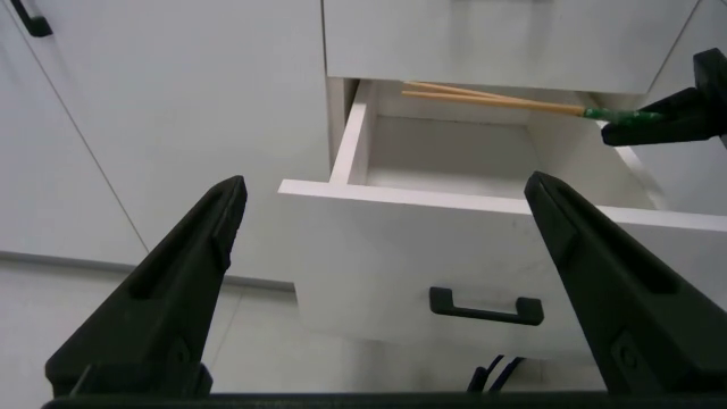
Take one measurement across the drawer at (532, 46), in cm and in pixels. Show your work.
Physical size: about 37.5 cm
Opposite edges: (326, 46), (671, 46)
Size in the image = 671 - 326 = 345 px
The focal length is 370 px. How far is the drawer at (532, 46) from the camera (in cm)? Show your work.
Depth = focal length * physical size / size in the image = 370 * 37.5 / 345 = 40.2 cm
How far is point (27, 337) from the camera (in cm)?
79.5
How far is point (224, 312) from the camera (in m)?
0.793
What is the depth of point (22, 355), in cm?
77.2
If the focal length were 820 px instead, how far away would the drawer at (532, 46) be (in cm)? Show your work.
Depth = focal length * physical size / size in the image = 820 * 37.5 / 345 = 89.1 cm
